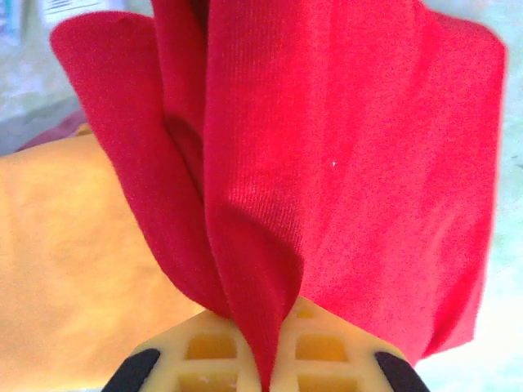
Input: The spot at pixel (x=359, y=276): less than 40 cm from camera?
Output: yes
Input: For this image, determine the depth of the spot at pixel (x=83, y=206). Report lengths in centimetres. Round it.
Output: 24 cm
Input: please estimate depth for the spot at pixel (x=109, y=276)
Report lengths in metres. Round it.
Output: 0.25 m
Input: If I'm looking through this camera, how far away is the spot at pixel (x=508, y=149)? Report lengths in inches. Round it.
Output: 9 in
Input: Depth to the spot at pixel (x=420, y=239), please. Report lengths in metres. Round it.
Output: 0.21 m
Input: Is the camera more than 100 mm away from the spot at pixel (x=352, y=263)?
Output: yes
